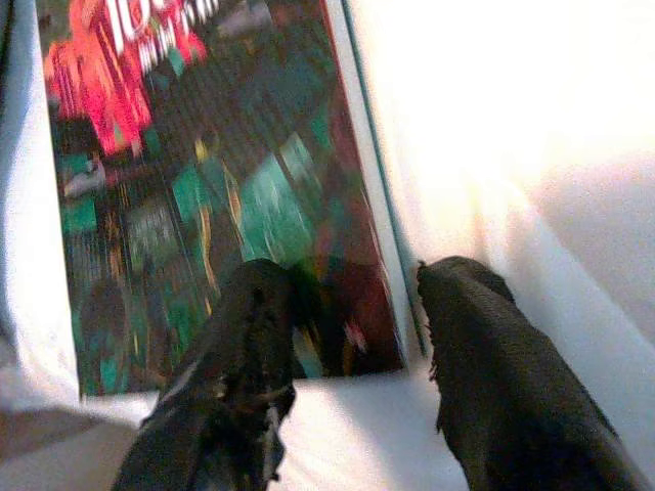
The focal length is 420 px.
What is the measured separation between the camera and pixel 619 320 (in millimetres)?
79

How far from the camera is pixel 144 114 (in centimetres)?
13.8

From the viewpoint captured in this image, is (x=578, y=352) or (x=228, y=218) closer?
(x=578, y=352)

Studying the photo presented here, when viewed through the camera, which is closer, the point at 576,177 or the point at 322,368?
the point at 576,177

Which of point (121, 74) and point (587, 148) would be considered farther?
point (121, 74)

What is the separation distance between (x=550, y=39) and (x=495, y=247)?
0.043 m

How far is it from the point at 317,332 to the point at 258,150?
50 millimetres

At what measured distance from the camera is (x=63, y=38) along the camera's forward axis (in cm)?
16.2

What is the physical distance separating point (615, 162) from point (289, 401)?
0.076m

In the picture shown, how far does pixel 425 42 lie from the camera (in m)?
0.094

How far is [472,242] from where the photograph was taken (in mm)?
93

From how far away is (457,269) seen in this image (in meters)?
0.091

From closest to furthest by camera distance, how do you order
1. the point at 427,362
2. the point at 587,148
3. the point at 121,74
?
the point at 587,148 < the point at 427,362 < the point at 121,74

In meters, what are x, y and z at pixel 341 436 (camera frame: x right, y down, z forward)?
(0.004, 0.053, 0.113)

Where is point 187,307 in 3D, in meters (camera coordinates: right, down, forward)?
(-0.043, 0.020, 0.128)

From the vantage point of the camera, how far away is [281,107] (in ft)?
0.343

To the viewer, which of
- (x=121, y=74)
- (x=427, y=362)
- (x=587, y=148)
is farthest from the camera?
(x=121, y=74)

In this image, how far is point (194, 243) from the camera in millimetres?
124

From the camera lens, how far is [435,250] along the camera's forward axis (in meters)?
0.098

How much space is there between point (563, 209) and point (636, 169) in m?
0.014

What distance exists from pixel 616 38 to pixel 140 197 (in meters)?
0.134

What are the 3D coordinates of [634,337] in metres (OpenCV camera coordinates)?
(0.057, 0.018, 0.078)

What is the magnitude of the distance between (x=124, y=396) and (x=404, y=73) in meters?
0.135
